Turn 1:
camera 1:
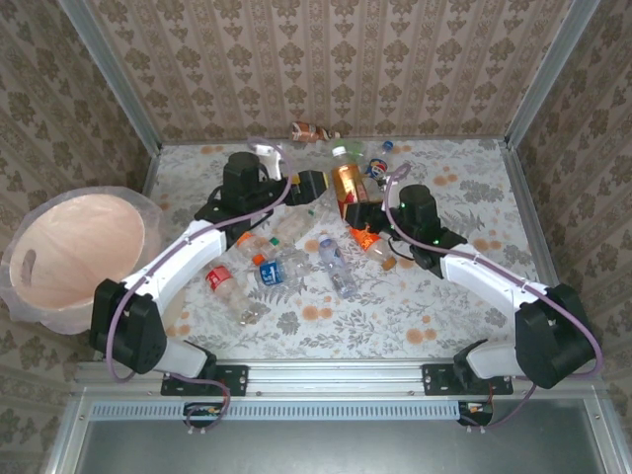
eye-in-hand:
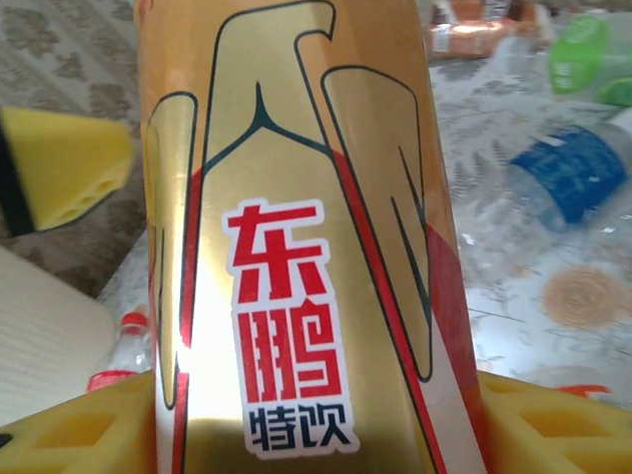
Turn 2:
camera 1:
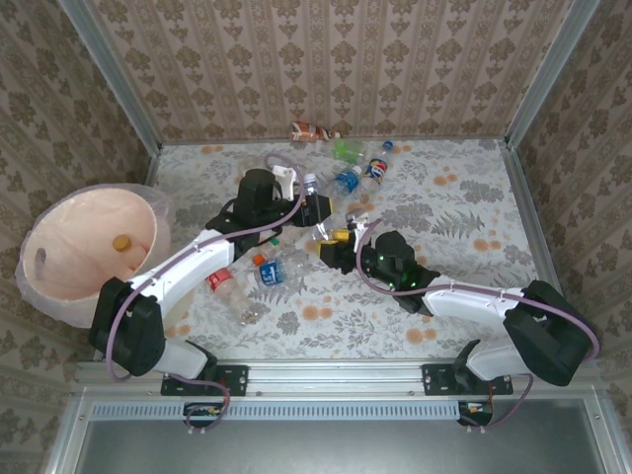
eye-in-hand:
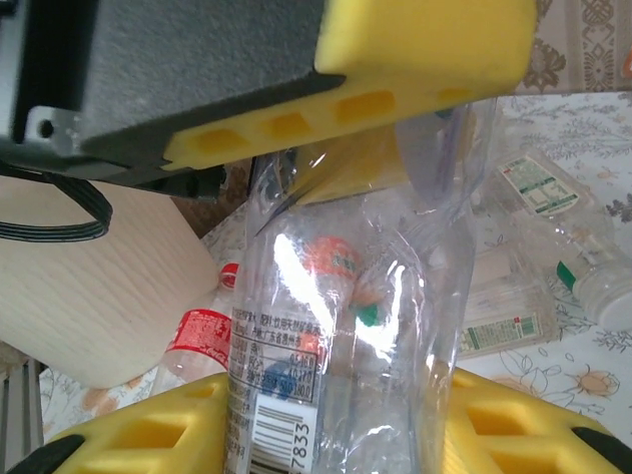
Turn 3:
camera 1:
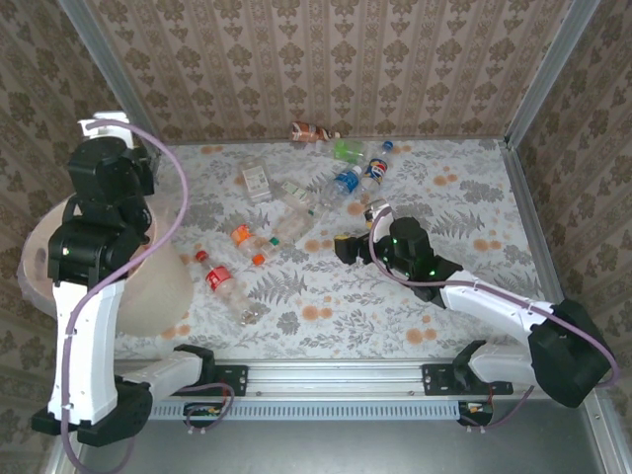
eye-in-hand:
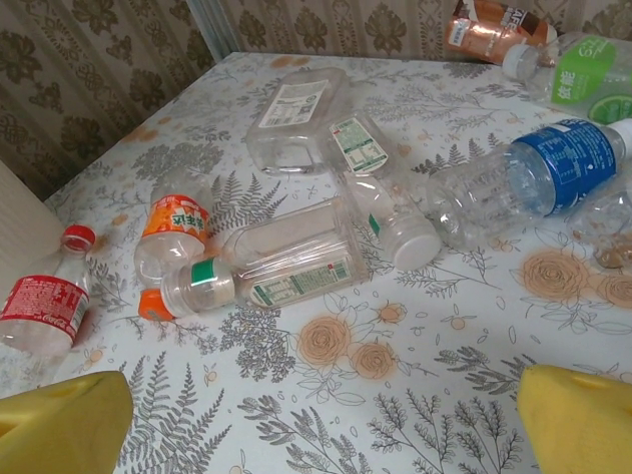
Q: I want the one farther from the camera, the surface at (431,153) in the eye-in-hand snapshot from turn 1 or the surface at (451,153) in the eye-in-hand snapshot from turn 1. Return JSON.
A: {"estimate": "surface at (451,153) in the eye-in-hand snapshot from turn 1"}
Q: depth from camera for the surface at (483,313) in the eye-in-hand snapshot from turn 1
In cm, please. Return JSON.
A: {"estimate_cm": 28.5}
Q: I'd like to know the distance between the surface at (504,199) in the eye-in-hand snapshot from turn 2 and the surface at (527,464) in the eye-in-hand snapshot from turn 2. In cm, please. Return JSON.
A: {"estimate_cm": 28.7}
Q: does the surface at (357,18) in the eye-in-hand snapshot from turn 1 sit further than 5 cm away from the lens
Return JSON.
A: {"estimate": true}
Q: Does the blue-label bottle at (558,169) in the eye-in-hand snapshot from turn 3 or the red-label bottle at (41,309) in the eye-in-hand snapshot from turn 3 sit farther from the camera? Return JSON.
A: {"estimate": "red-label bottle"}
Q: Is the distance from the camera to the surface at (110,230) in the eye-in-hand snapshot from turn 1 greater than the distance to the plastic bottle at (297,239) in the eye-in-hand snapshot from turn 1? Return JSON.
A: {"estimate": true}
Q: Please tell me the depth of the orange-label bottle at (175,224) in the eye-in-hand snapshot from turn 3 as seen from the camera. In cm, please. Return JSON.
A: {"estimate_cm": 35.8}
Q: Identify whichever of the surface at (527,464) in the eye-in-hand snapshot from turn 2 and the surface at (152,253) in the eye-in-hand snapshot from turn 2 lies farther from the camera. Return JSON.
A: {"estimate": "surface at (152,253) in the eye-in-hand snapshot from turn 2"}
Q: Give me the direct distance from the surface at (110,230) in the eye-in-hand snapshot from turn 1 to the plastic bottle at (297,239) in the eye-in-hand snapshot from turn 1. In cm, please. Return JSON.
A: {"estimate_cm": 72.4}
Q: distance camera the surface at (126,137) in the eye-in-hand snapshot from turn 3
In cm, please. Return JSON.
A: {"estimate_cm": 62.8}
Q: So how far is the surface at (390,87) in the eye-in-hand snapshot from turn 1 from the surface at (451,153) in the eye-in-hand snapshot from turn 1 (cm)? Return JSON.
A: {"estimate_cm": 35.0}
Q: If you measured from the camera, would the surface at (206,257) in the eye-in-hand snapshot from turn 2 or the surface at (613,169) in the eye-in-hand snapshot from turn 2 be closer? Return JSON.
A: {"estimate": "surface at (613,169) in the eye-in-hand snapshot from turn 2"}
